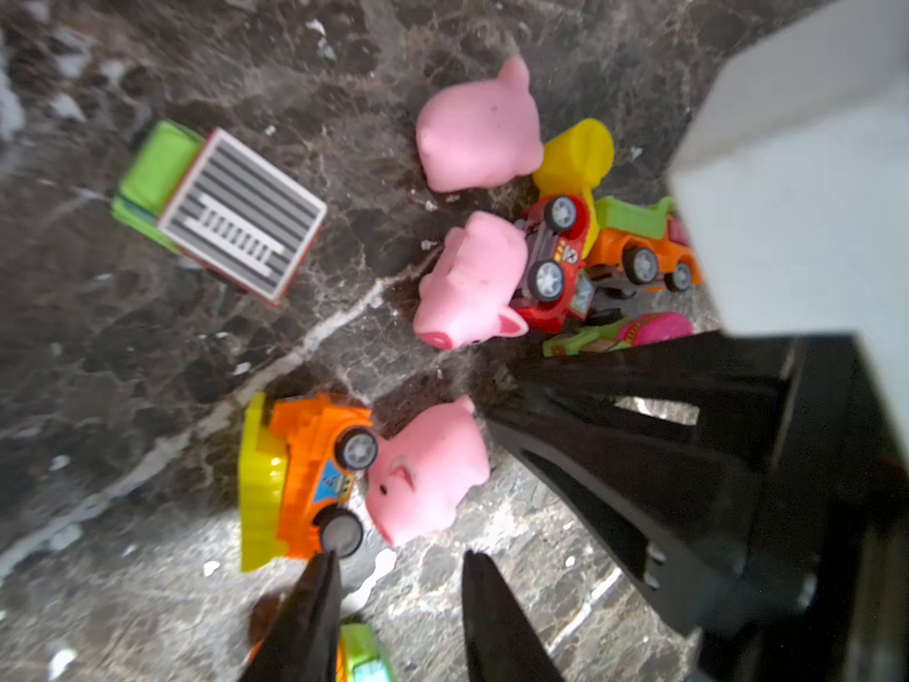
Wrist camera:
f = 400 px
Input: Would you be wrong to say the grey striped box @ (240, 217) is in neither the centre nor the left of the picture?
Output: yes
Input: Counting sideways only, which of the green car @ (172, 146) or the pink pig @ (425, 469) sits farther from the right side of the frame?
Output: the green car
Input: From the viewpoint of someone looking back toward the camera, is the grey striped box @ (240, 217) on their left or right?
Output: right
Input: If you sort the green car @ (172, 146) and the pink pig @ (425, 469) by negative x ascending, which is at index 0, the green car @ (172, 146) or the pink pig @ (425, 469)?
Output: the pink pig
